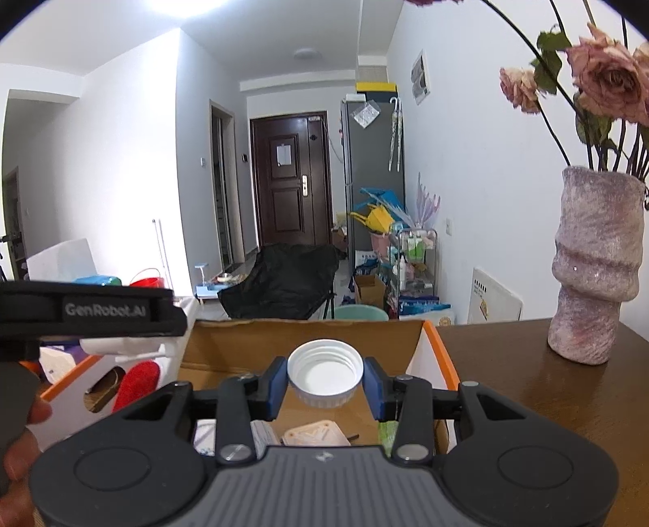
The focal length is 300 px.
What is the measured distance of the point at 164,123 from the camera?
2.053 meters

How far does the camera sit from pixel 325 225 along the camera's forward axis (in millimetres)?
4457

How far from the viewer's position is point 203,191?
2.797 meters

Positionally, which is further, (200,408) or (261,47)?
(261,47)

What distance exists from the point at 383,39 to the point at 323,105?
1.702 metres

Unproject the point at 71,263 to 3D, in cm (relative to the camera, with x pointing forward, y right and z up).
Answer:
(30.7, -35.1, 4.0)

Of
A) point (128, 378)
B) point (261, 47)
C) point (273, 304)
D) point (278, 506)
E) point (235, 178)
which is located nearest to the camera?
point (278, 506)

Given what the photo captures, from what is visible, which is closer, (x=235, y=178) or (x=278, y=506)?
(x=278, y=506)

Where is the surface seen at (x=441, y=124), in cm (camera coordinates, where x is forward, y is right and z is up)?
(145.8, 66.9, 97.2)

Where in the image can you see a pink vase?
(596, 264)

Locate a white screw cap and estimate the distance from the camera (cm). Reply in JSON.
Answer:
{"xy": [324, 374], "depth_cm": 14.0}

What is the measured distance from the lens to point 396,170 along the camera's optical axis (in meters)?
2.585

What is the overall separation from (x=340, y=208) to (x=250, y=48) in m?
2.631

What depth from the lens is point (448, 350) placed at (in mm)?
358

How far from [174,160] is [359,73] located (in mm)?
2325

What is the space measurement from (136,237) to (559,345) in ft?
9.845

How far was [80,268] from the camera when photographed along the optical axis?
0.323 metres

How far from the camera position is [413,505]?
0.132 feet

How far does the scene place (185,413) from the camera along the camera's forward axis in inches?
2.90
